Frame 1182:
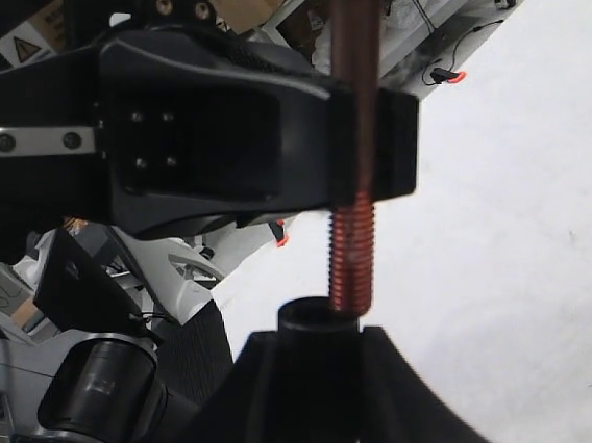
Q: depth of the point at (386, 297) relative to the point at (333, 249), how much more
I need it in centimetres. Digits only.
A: 37.9
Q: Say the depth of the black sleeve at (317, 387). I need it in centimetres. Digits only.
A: 10.3
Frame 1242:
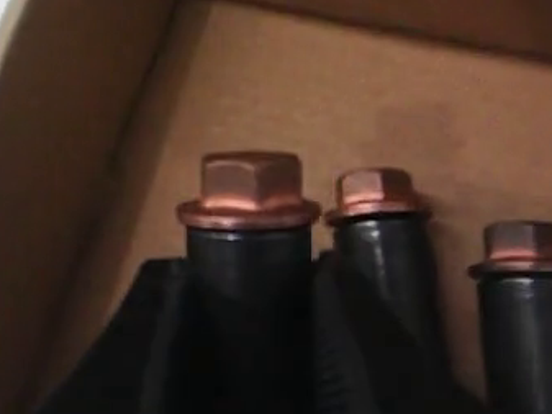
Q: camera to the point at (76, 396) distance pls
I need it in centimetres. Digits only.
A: 8.3
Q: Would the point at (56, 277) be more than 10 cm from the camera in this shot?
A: yes
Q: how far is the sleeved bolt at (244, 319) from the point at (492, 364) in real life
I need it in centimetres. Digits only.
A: 7.1
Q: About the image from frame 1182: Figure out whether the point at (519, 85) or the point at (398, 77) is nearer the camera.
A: point at (519, 85)
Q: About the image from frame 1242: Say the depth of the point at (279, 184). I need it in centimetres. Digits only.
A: 10.9
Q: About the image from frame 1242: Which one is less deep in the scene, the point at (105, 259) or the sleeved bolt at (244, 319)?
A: sleeved bolt at (244, 319)
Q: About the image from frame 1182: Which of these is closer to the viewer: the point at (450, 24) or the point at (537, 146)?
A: point at (537, 146)
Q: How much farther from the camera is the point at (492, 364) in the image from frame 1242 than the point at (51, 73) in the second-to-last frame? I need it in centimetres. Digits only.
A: 2.2
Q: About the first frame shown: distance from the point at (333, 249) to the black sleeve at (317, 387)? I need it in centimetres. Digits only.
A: 2.8
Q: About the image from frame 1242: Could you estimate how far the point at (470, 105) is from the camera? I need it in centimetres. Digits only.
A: 18.0
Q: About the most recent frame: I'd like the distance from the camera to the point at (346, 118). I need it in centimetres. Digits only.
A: 18.5
